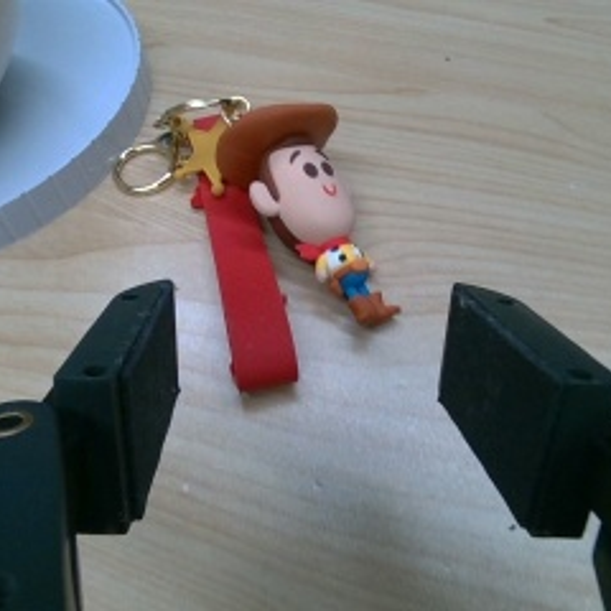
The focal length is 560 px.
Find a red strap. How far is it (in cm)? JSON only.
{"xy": [253, 299], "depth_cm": 15.4}
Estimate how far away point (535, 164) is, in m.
0.190
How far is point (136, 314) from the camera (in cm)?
9.0
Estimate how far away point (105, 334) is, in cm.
8.3
